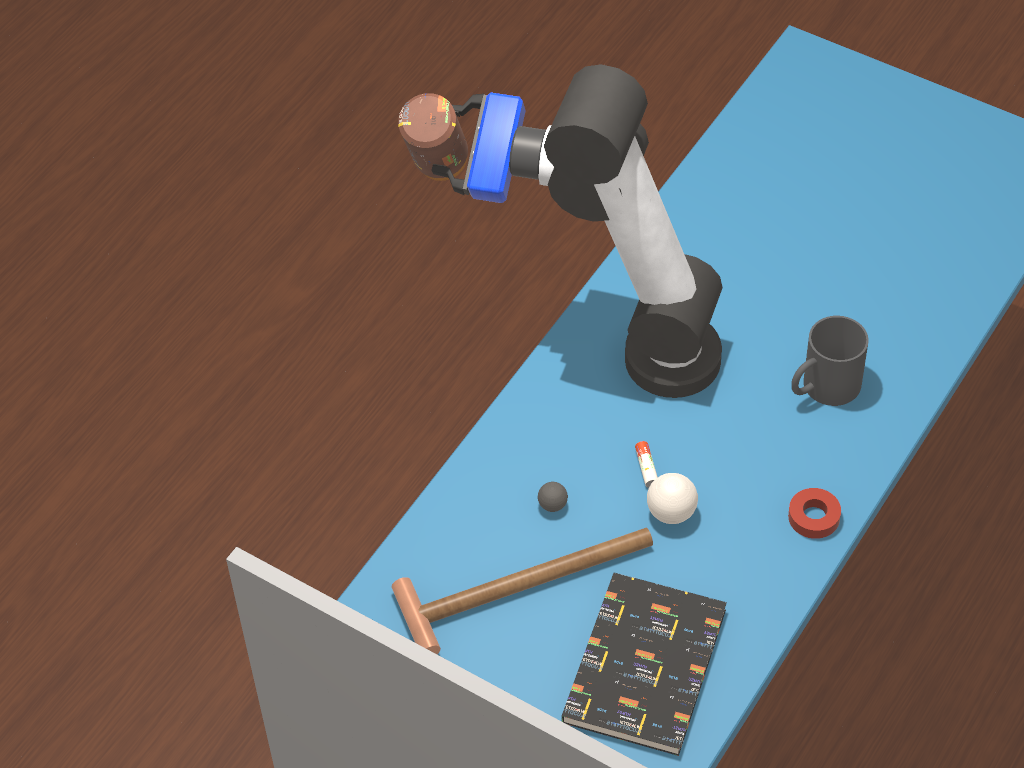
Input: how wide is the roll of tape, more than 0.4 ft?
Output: no
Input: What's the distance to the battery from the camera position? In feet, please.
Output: 9.9 ft
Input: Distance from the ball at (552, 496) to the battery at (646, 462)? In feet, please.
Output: 0.5 ft
